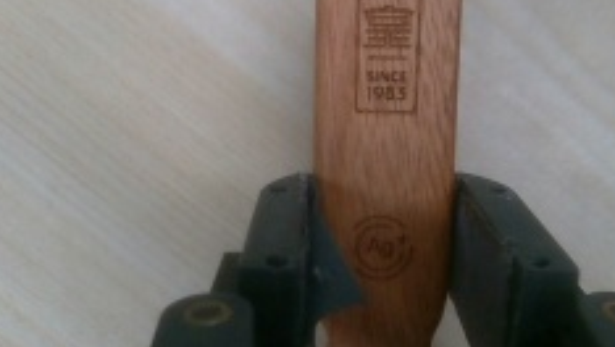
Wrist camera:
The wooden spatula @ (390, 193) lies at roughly 0.09 m from the camera.
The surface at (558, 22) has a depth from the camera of 0.13 m.
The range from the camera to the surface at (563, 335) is 0.07 m.
